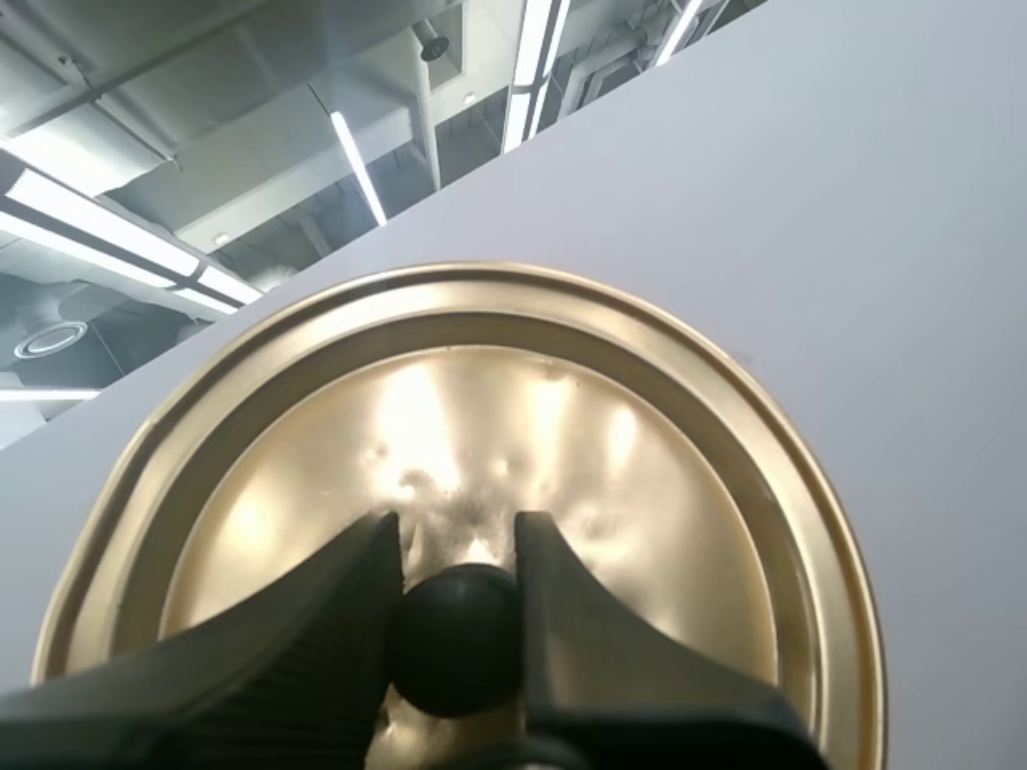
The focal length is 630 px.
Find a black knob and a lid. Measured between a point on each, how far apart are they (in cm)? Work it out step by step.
Black knob: at (454, 629), depth ≈ 10.9 cm
Lid: at (458, 397), depth ≈ 14.8 cm
Difference across the image ≈ 4.0 cm
Depth difference = 14.8 - 10.9 = 3.9 cm
Distance = √(difference across the image² + depth difference²) = √(4.0² + 3.9²) = 5.6 cm
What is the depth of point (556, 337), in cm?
14.8
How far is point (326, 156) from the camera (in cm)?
192.4
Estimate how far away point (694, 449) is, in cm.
14.4
